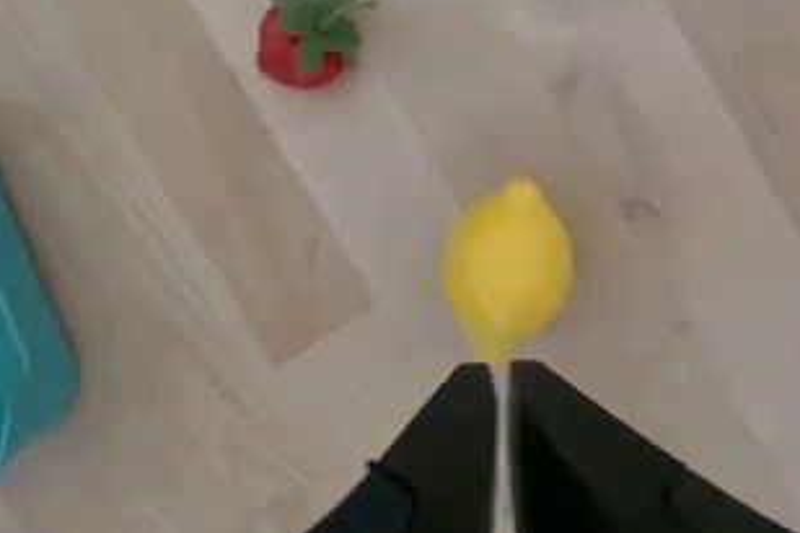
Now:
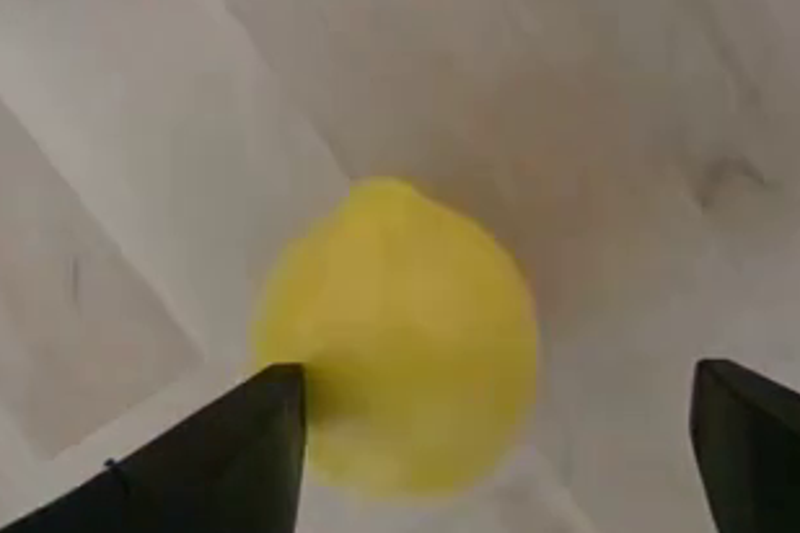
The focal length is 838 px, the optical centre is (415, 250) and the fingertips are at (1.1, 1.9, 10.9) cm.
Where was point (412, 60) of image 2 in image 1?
[497, 154]
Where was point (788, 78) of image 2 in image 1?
[664, 164]
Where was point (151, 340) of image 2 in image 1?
[347, 296]
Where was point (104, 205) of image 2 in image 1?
[336, 222]
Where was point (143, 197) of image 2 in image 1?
[357, 218]
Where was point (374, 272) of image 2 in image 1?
[513, 225]
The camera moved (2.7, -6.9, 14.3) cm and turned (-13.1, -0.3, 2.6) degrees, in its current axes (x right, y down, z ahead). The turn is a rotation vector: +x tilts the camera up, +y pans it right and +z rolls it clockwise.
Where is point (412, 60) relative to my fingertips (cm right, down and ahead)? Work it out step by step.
Same point in image 1: (497, 154)
Lens distortion: small
Without the rotation = (497, 154) rotated by (13.1, 0.3, -2.6) degrees = (497, -53)
Shift in y = -53 - 60 = -113 px
Pixels from centre = -53 - 250 = -303 px
Depth = (focal length * move down - pixels from centre * move ahead) / shift = (838 * (-6.9) - (-303) * 14.3) / (-113) = (-5782.2 - (-4332.9)) / (-113) = -1449.3 / (-113) = 12.8 cm
Right of the camera = (x - centre x) * depth / focal length = (412 - 415) * 12.8 / 838 = 0.0 cm
Down from the camera = (y - centre y) * depth / focal length = (60 - 250) * 12.8 / 838 = -2.9 cm
Offset = (right, down, depth) - fingertips = (0.0, -2.9, 12.8) - (1.1, 1.9, 10.9) = (-1.1, -4.8, 1.9) cm
Between the fingers? no
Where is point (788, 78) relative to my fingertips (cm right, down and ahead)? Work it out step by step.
Same point in image 1: (664, 164)
Lens distortion: small
Without the rotation = (664, 164) rotated by (13.1, 0.3, -2.6) degrees = (673, -50)
Shift in y = -50 - 78 = -128 px
Pixels from centre = -50 - 250 = -300 px
Depth = (focal length * move down - pixels from centre * move ahead) / shift = (838 * (-6.9) - (-300) * 14.3) / (-128) = (-5782.2 - (-4290)) / (-128) = -1492.2 / (-128) = 11.7 cm
Right of the camera = (x - centre x) * depth / focal length = (788 - 415) * 11.7 / 838 = 5.2 cm
Down from the camera = (y - centre y) * depth / focal length = (78 - 250) * 11.7 / 838 = -2.4 cm
Offset = (right, down, depth) - fingertips = (5.2, -2.4, 11.7) - (1.1, 1.9, 10.9) = (4.1, -4.3, 0.8) cm
Between the fingers? no
